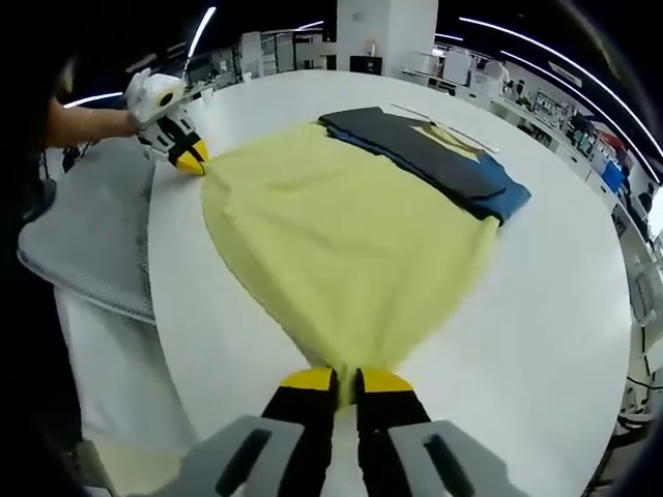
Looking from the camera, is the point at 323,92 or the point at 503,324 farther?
the point at 323,92

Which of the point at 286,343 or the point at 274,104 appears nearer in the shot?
the point at 286,343

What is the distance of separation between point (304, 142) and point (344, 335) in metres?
0.277

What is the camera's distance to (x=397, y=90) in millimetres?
608

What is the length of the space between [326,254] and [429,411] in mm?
131

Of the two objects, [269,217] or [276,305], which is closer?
[276,305]

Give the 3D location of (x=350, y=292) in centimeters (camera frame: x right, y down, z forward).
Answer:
(0.6, 1.8, 14.6)

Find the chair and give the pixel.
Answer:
[88, 243]

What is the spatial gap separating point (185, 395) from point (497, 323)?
0.231m

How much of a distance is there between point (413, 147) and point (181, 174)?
14.20 inches

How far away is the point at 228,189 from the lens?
21.5cm

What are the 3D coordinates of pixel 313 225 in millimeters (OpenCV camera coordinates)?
(-24, -34, 181)

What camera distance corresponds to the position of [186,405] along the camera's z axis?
0.097 meters

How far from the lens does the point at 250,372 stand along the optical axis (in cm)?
11.6

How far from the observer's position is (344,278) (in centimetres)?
15.2

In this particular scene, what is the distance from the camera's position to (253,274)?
0.505 ft

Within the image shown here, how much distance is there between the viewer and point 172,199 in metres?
0.220

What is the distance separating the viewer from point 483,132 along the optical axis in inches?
15.60
